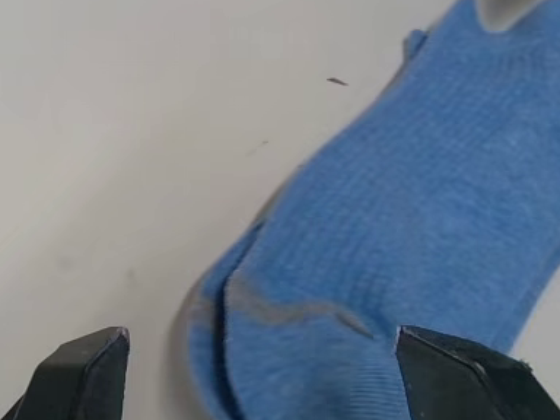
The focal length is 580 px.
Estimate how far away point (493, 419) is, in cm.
7.0
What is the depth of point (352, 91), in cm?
20.0
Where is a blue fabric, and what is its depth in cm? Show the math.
Location: (435, 218)
Endpoints: (315, 155), (528, 311)
Apparent span = sqrt((528 - 315)**2 + (311 - 155)**2) = 264 px
True span ~ 7.7 cm
Depth = focal length * true span / apparent span = 580 * 7.7 / 264 = 16.9 cm
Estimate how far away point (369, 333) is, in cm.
14.0
